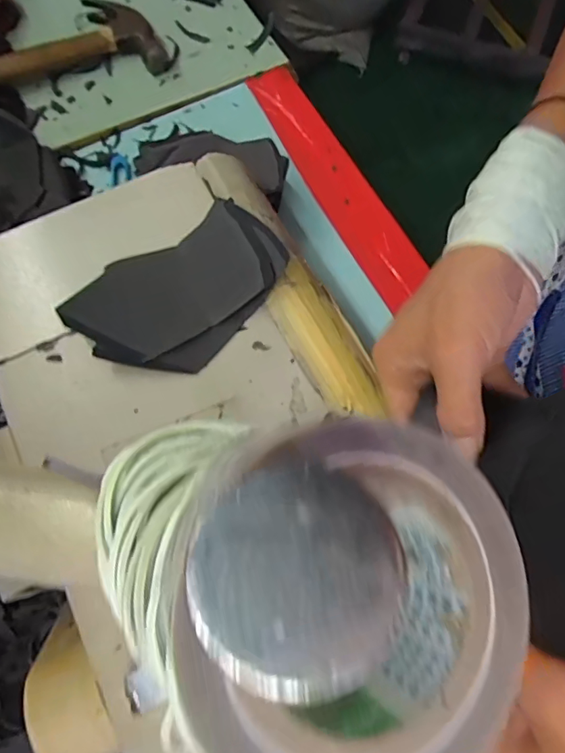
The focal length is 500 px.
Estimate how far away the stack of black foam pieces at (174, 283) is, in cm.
31.7
